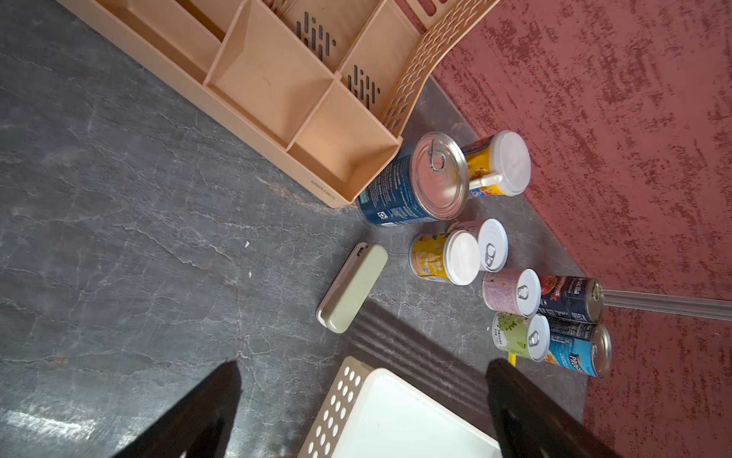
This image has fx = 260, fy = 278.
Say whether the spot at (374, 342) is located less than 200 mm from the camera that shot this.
No
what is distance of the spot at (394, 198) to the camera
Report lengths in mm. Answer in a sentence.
Looking through the camera, the spot at (394, 198) is about 271 mm away.
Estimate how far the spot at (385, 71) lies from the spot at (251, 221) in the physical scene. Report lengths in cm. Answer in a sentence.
A straight line from the spot at (251, 221) to the spot at (385, 71) would be 27.6 cm long.
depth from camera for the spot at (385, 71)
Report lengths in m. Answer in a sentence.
Seen from the camera, the spot at (385, 71) lies at a depth of 0.376 m.
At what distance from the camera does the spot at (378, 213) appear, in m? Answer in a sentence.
The spot at (378, 213) is at a depth of 0.307 m.
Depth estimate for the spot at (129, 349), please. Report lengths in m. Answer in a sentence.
The distance between the lens and the spot at (129, 349) is 0.213 m.
